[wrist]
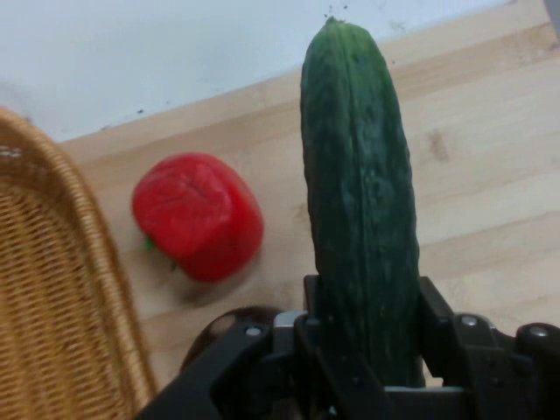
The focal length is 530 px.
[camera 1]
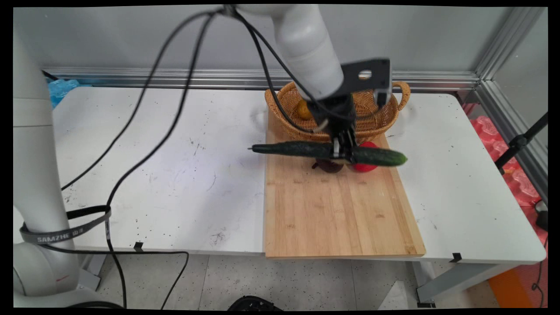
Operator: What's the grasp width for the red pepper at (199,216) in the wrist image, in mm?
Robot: 81 mm
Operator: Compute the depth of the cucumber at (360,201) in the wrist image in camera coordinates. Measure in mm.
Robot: 149 mm
